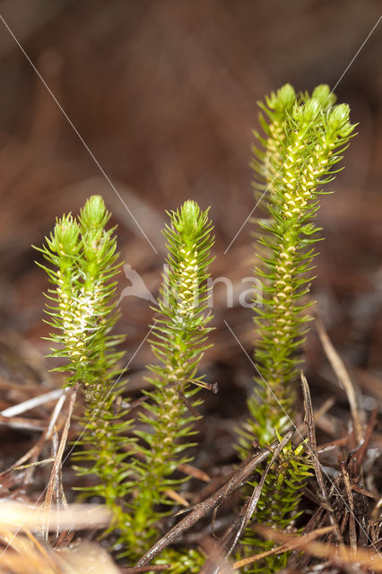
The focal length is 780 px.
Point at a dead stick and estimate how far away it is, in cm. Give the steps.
Pixel: (316, 454)
Edges: (301, 371), (339, 540)
Size in pixels = sqrt((339 - 301)^2 + (540 - 371)^2) = 173 px
Physical size ≈ 3.8 cm
Distance = focal length * physical size / size in pixels = 780 * 3.8 / 173 = 17.1 cm
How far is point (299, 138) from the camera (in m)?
0.163
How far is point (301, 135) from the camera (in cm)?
16.3
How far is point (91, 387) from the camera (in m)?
0.172
